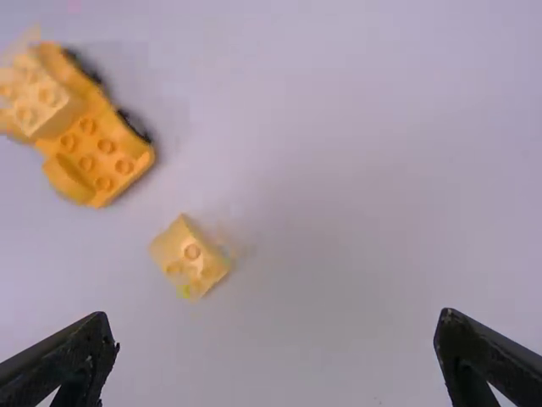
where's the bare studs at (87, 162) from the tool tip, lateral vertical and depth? Left by 0.110 m; up by 0.012 m; forward by 0.116 m
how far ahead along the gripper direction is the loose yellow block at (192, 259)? 0.095 m
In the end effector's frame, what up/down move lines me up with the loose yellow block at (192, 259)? Down by 0.042 m
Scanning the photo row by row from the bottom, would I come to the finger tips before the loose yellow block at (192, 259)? Yes
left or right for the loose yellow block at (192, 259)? Left
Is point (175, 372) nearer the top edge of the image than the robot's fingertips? No
